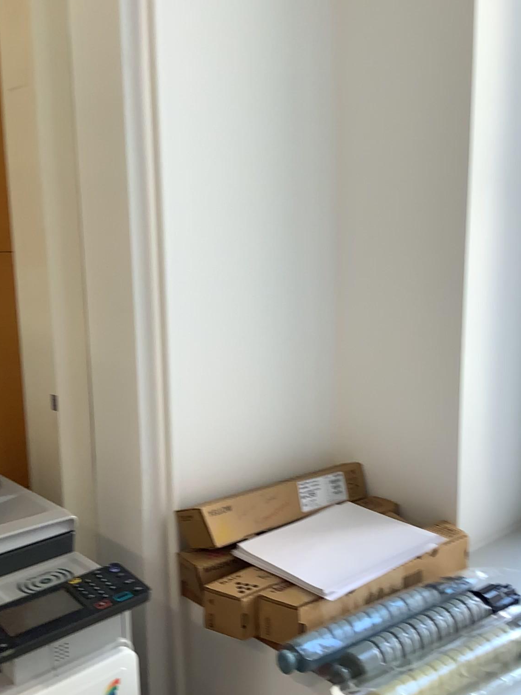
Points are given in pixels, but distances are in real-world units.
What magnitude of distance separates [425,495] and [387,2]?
97cm

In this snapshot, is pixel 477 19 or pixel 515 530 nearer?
pixel 477 19

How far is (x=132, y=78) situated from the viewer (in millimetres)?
1183

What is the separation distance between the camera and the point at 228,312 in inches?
54.5

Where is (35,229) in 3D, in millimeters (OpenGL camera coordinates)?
(-408, 213, -1328)

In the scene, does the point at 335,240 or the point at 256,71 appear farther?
the point at 335,240

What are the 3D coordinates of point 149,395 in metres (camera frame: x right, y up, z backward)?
(-0.19, -0.08, -1.27)

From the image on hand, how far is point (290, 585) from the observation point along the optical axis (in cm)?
117

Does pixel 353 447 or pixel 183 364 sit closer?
pixel 183 364

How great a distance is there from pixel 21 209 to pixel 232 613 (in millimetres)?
800

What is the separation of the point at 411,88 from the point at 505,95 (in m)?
0.17

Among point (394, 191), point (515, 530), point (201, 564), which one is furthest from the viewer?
point (515, 530)

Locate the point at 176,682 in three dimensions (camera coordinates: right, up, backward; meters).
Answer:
(-0.16, -0.64, -1.39)

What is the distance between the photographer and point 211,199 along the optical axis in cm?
132

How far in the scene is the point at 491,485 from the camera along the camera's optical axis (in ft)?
5.03

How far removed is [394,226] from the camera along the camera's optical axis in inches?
58.2

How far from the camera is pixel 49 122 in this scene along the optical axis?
4.25 feet

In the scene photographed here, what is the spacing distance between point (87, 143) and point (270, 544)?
0.77 metres

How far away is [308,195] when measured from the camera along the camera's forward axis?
1493 millimetres

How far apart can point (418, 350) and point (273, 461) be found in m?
0.37

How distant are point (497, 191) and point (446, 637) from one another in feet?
2.68

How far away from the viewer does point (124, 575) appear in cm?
103

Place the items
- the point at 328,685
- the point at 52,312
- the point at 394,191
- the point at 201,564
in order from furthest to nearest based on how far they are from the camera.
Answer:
the point at 394,191 → the point at 52,312 → the point at 201,564 → the point at 328,685
